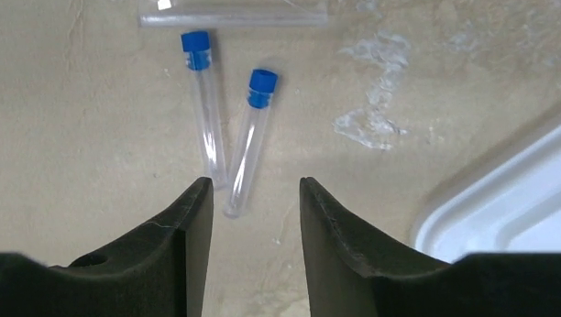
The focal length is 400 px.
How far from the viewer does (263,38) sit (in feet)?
0.618

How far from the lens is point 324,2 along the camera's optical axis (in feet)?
0.592

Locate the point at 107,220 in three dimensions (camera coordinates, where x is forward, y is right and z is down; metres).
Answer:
(0.235, -0.104, 0.037)

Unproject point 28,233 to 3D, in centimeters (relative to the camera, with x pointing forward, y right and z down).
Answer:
(24.1, -15.7, 4.7)

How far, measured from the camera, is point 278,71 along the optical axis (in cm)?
19.5

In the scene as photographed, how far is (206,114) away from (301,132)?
50 millimetres

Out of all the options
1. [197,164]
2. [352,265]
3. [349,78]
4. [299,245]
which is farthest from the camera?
[299,245]

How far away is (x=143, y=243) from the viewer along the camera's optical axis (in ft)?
0.279

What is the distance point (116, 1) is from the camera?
0.598 ft

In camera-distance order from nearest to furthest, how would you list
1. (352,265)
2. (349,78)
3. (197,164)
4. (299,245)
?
(352,265)
(349,78)
(197,164)
(299,245)

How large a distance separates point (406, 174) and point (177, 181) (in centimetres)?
12.6

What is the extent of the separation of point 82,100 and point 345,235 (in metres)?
0.170

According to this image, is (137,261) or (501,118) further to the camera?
(501,118)

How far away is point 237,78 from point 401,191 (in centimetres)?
10.8

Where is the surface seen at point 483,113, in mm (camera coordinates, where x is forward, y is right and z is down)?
(201, 101, -23)

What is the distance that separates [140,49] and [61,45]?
4.1 centimetres

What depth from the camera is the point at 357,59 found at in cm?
19.2

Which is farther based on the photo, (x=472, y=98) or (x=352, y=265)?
(x=472, y=98)

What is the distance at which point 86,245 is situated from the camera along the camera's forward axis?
244 millimetres

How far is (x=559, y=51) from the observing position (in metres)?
0.188

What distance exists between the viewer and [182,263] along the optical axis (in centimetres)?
8.6

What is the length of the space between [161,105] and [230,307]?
13.9 centimetres
